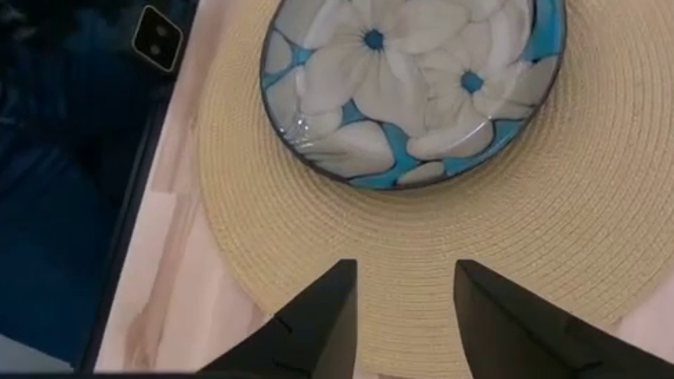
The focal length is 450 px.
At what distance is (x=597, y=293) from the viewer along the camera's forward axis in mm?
247

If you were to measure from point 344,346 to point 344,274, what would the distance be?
0.018 metres

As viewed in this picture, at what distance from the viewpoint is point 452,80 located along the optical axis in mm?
306

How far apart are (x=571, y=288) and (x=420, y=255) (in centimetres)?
9.2

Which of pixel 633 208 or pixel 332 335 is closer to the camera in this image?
pixel 332 335

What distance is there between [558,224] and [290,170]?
7.50 inches

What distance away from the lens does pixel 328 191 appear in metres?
0.327

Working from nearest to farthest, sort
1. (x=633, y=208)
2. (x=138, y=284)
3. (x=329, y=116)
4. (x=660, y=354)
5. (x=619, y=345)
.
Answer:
(x=619, y=345), (x=660, y=354), (x=633, y=208), (x=329, y=116), (x=138, y=284)

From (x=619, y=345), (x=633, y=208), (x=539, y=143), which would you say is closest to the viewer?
(x=619, y=345)

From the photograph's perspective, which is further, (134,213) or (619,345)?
(134,213)

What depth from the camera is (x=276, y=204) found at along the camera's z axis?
34.0 centimetres

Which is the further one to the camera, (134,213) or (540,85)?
(134,213)

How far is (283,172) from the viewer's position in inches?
13.59

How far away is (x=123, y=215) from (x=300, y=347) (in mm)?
376

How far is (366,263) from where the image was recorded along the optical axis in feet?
0.991

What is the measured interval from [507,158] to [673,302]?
12.3cm

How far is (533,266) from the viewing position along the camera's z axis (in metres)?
0.263

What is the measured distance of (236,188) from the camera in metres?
0.357

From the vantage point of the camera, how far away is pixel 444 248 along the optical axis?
286mm

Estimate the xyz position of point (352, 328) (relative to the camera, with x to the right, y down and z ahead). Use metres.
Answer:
(0.003, 0.028, 0.090)

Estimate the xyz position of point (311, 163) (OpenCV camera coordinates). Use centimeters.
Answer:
(-1.7, -1.7, 30.8)

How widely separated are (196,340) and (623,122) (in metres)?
0.328

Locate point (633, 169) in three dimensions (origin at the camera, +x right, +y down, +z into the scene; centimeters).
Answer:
(17.8, -1.2, 25.8)
